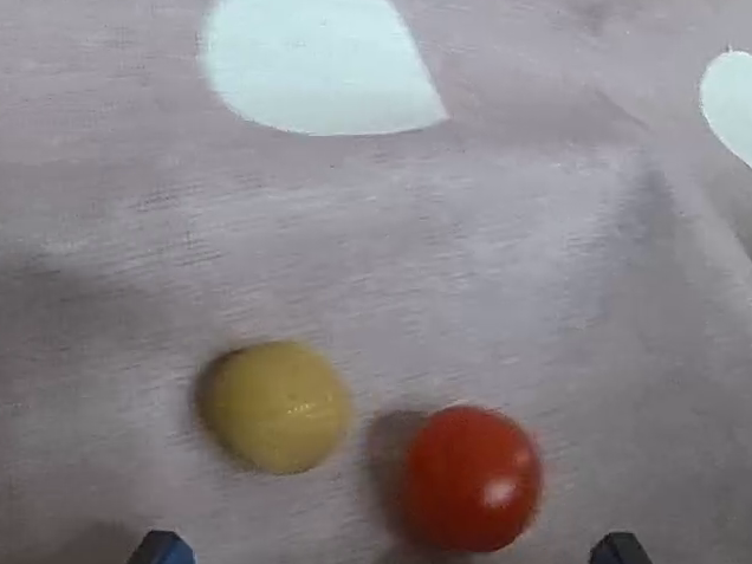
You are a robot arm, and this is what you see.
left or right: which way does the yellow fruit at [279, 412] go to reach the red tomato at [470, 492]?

right

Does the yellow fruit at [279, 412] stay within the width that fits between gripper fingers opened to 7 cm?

yep

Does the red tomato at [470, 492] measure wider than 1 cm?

yep

